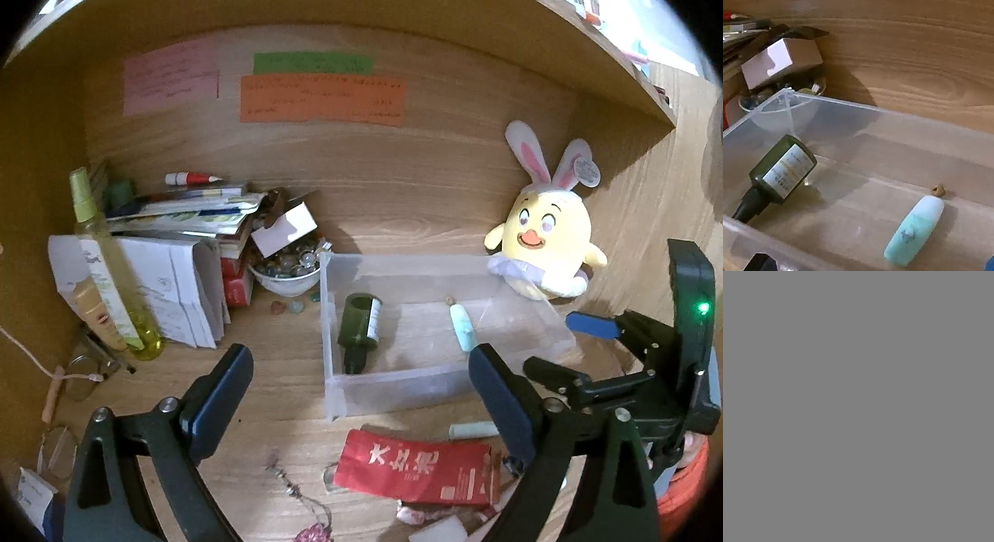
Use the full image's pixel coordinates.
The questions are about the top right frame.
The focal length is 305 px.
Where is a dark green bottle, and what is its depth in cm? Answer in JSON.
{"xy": [782, 173], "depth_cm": 25.0}
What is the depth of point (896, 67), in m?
0.34
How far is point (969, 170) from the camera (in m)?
0.26
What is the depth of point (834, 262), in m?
0.23
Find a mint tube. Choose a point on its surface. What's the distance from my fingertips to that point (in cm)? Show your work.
Where the fingertips would meet: at (881, 262), depth ≈ 12.9 cm
Mint tube: at (914, 231), depth ≈ 23.5 cm
Ahead = object depth - fingertip depth = 23.5 - 12.9 = 10.6 cm
Right of the fingertips ≈ 2.7 cm
Down from the fingertips ≈ 0.4 cm
Straight-line distance = √(ahead² + right² + down²) = √(10.6² + 2.7² + 0.4²) = 10.9 cm
